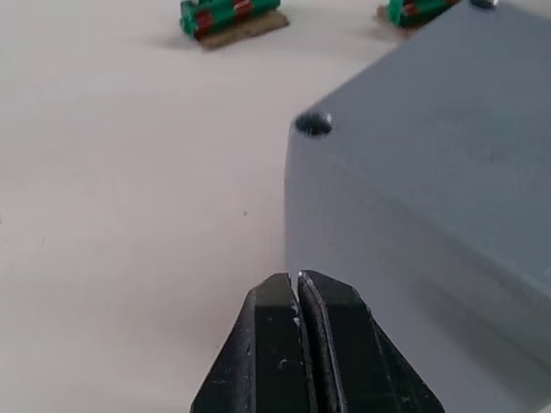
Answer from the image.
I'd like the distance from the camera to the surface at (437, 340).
11.2 cm.
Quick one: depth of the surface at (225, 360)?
6.9 cm.
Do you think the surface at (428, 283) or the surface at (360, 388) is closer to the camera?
The surface at (360, 388).
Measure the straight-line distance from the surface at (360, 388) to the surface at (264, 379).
1.2 cm.
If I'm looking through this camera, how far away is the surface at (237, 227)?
16.8 cm.
